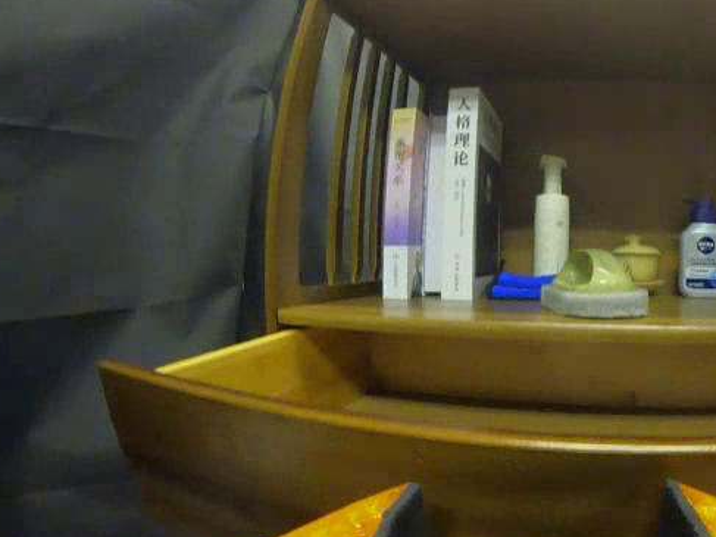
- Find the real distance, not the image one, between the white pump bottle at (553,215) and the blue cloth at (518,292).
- Roughly 0.128 meters.
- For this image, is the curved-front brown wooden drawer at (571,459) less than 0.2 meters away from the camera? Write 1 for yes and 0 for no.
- 1
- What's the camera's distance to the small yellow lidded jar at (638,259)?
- Roughly 0.492 meters.
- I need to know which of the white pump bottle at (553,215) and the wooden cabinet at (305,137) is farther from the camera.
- The white pump bottle.
